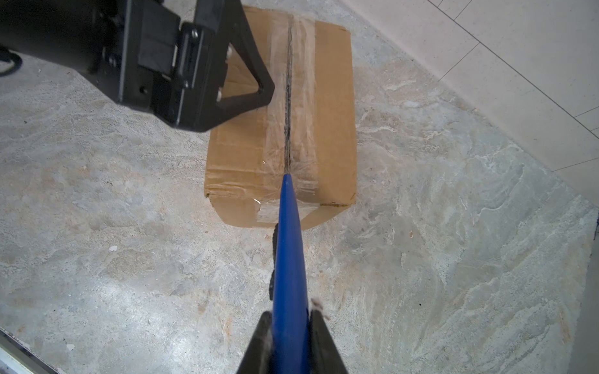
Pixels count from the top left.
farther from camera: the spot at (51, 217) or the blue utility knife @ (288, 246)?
The spot at (51, 217), I'd say.
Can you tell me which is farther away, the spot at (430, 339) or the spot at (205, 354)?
The more distant is the spot at (430, 339).
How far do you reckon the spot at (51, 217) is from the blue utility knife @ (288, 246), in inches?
The distance is about 14.0 inches.
